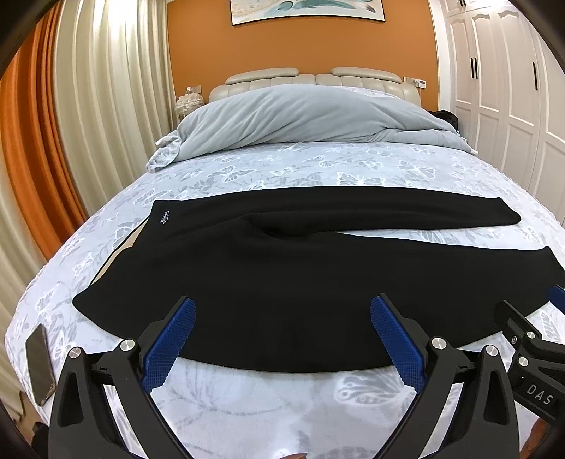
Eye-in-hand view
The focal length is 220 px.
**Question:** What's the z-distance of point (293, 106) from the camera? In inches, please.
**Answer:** 31.5 inches

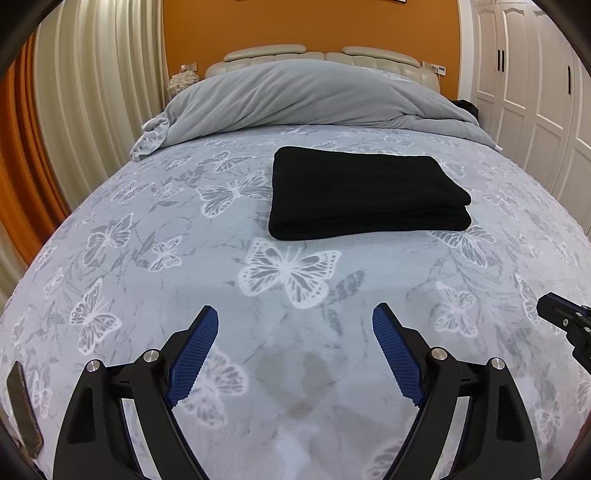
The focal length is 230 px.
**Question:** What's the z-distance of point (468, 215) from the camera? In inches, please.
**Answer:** 11.7 inches

